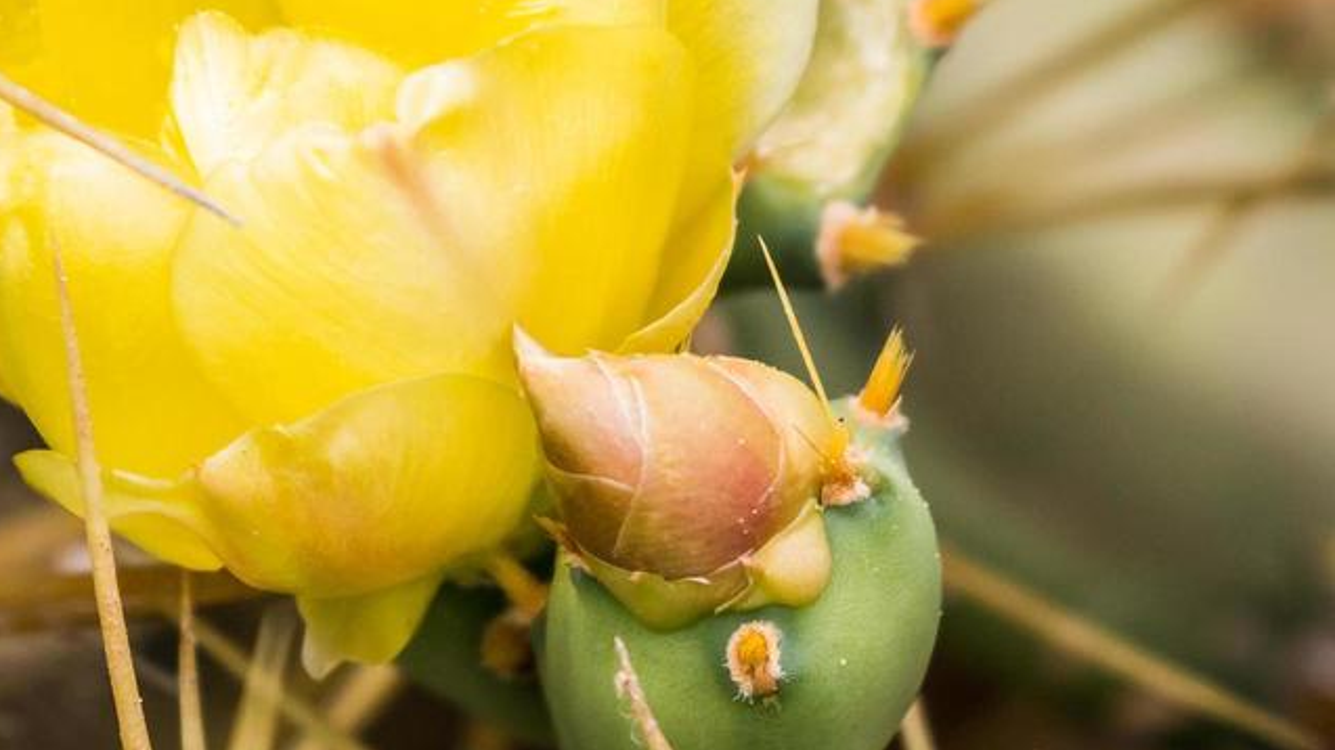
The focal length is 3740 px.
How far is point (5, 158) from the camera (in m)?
0.174
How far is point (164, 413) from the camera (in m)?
0.178
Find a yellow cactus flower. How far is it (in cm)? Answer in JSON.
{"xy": [351, 76], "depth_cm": 17.6}
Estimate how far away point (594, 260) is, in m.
0.176
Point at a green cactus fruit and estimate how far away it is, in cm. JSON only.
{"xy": [835, 124], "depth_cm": 20.2}
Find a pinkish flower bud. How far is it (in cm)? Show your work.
Location: (686, 478)
Endpoints: (522, 378), (824, 558)
Span in the image = √((824 - 522)² + (558 - 378)²) = 352 px
Physical span ≈ 1.6 cm
Distance from the camera = focal length · physical span / span in the image = 3740 · 1.6 / 352 = 17.0 cm
